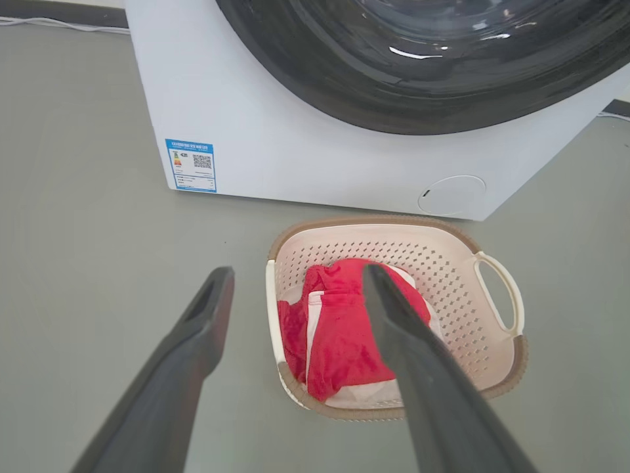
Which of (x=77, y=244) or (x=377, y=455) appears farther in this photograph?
(x=77, y=244)

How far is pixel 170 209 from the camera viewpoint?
537 mm

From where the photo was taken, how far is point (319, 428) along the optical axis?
1.338ft

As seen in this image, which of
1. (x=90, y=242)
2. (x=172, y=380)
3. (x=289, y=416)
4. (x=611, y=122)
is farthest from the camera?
(x=611, y=122)

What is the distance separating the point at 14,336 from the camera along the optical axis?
39.3 cm

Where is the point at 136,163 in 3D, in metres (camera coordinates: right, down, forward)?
(-0.329, -0.136, 0.575)

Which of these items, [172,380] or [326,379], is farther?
[326,379]

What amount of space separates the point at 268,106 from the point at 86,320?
0.38 meters

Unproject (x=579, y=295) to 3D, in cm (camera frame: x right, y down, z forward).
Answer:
(49.1, 11.0, 59.7)

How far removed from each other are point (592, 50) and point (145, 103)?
29.13 inches

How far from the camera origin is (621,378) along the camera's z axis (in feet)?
1.71

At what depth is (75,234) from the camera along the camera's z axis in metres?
0.48

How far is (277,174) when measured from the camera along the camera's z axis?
0.51 m

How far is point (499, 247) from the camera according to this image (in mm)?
622

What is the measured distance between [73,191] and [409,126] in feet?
1.79

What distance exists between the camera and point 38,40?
2.365ft

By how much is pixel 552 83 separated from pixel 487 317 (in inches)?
11.18

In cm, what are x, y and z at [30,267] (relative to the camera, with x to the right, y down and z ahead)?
(-41.6, 4.6, 44.4)

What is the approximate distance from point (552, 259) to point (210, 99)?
2.223 ft

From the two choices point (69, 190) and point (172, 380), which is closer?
point (172, 380)

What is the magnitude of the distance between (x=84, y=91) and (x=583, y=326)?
1076 mm

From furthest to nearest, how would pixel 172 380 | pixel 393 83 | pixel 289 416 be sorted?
pixel 289 416 → pixel 393 83 → pixel 172 380

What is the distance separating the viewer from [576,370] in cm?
51.5
